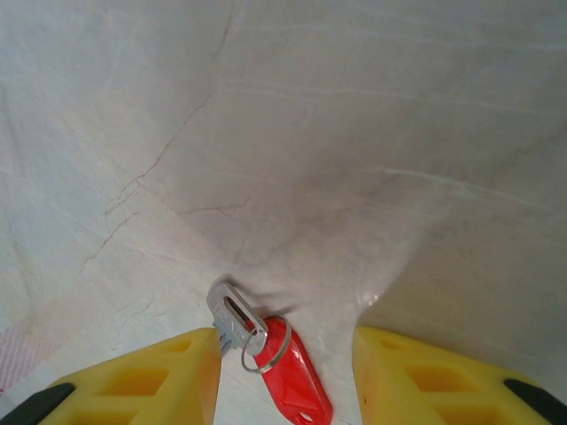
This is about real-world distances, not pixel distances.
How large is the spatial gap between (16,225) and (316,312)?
0.17 meters

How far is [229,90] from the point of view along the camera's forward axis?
2.99 inches

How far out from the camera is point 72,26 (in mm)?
91

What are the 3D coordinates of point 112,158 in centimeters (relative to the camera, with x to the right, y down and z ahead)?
(-5.2, -1.8, 10.9)

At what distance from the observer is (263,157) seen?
3.16 inches

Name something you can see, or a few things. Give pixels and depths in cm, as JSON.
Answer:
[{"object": "red tag", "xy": [297, 367], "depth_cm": 10.8}]

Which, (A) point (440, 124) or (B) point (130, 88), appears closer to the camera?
(A) point (440, 124)

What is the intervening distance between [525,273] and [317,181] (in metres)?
0.04

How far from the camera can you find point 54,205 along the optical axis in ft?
0.48

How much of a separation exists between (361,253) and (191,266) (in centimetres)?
6.1

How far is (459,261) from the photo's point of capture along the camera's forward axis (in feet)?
0.23

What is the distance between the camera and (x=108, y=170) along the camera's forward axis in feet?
0.37

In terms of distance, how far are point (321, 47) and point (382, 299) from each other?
57 mm

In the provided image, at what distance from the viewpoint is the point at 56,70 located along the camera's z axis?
103 mm

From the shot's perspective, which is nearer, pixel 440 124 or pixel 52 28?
pixel 440 124

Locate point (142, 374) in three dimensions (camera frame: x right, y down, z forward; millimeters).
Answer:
(-28, 33, 72)

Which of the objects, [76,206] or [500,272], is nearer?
[500,272]

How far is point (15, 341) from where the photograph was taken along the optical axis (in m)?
0.32
